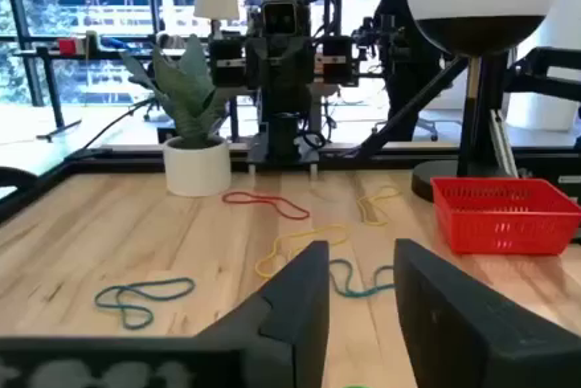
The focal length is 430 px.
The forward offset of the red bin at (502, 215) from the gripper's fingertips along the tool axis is 326 millimetres.
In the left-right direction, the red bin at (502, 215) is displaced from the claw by 177 millimetres right.
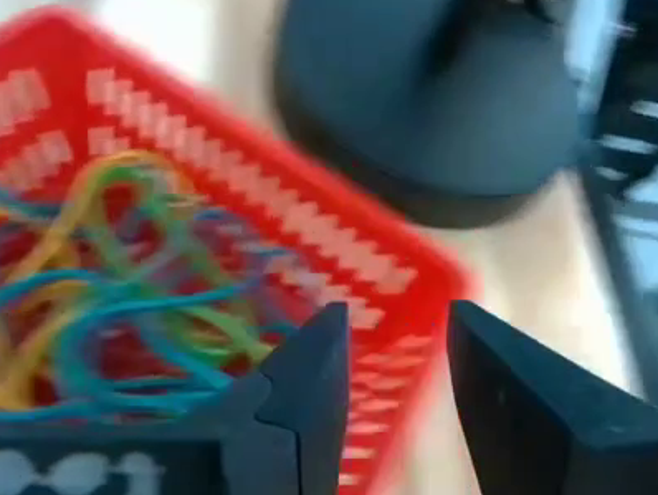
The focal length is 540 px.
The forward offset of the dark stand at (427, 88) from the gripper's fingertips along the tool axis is 143 millimetres.
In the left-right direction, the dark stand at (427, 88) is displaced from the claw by 20 millimetres right.
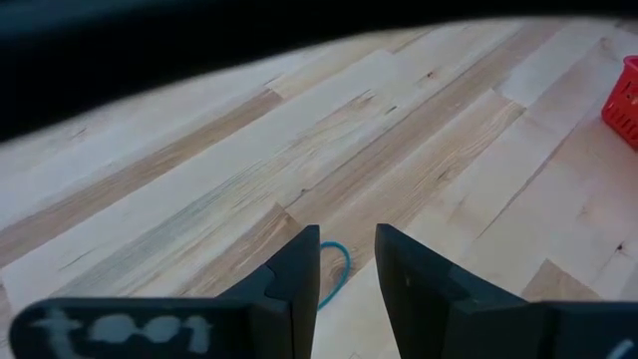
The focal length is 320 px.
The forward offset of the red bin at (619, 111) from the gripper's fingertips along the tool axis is 213 millimetres.
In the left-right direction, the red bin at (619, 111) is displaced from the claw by 272 millimetres right.
